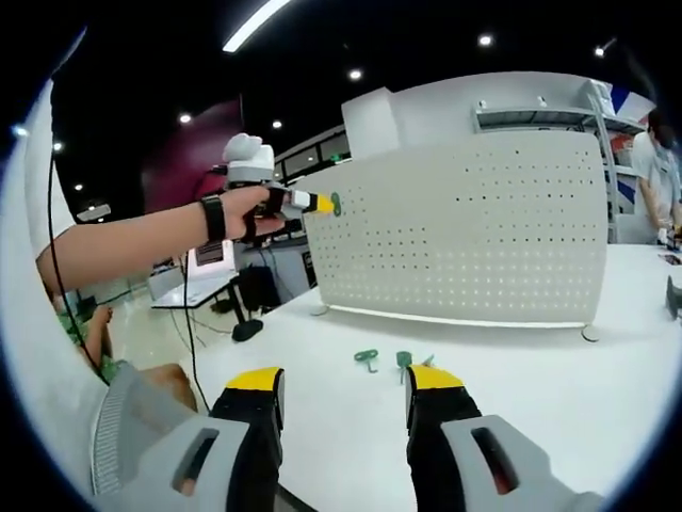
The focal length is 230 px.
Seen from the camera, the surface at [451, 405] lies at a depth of 0.07 meters.
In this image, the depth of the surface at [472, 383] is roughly 0.26 meters.
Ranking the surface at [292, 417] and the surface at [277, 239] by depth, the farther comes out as the surface at [277, 239].
